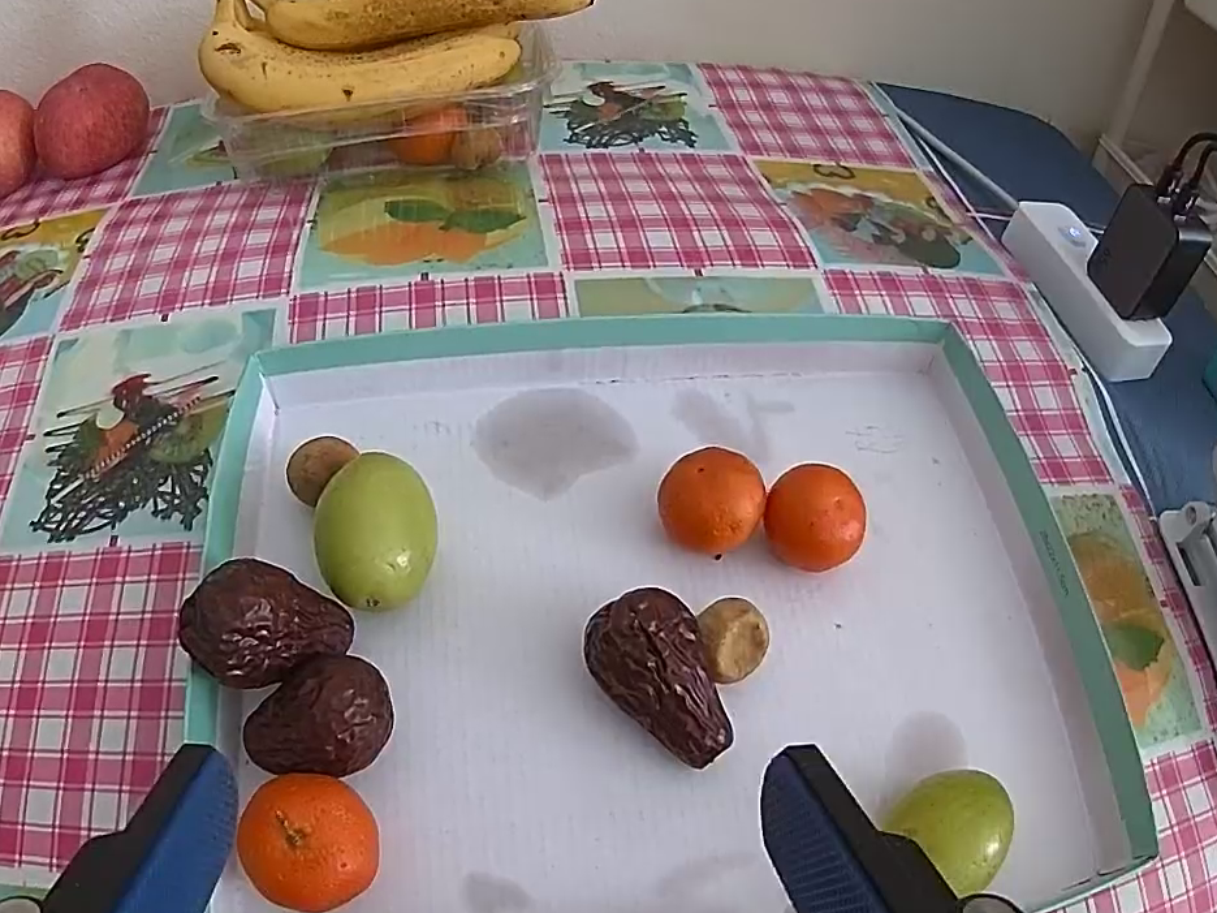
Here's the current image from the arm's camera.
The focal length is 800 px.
[INFO] the green fruit seen at (378, 526)_width: 3.7 cm
[INFO] the orange seen at (305, 832) observed depth: 19.0 cm
